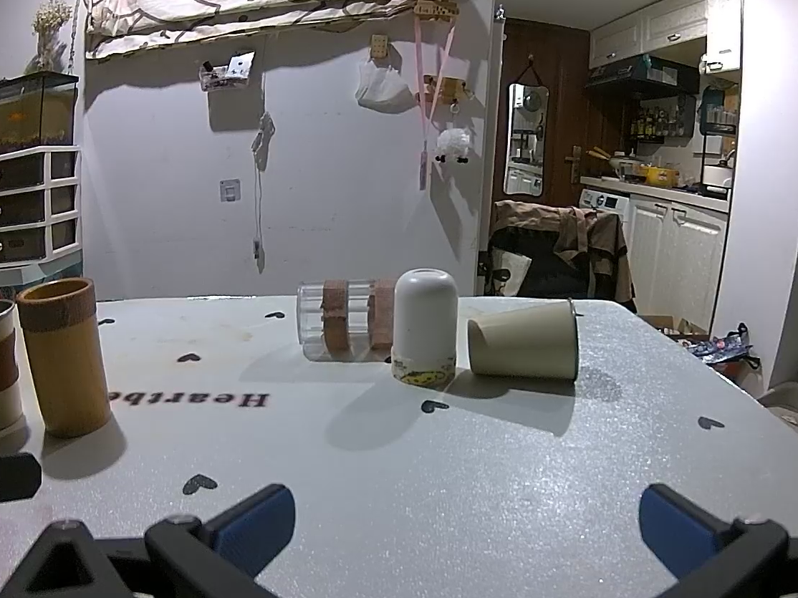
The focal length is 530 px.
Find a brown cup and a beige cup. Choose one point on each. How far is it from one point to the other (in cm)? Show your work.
Brown cup: pixel (56, 314), depth ≈ 31.7 cm
Beige cup: pixel (537, 339), depth ≈ 50.1 cm
Gap across the image ≈ 38.3 cm
Depth gap = 50.1 − 31.7 = 18.4 cm
Distance = √(gap across the image² + depth gap²) = √(38.3² + 18.4²) = 42.5 cm
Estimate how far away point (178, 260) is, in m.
1.269
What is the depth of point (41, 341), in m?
0.317
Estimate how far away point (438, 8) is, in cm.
111.7
